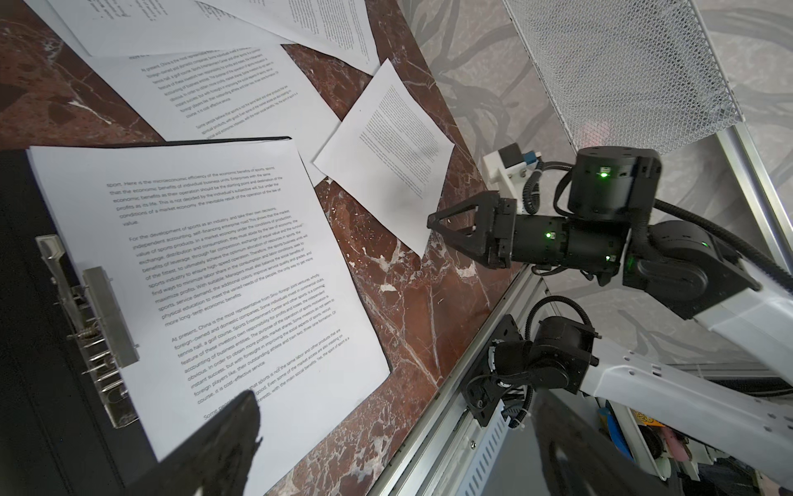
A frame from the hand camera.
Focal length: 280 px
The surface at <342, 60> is 0.0 centimetres above the table.
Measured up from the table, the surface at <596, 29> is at 27.6 centimetres.
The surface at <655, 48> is 32.8 centimetres above the table.
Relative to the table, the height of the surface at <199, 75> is 0.0 centimetres.
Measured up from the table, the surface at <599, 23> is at 28.3 centimetres.
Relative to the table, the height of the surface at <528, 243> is 16.2 centimetres.
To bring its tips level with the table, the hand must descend 21.3 centimetres.
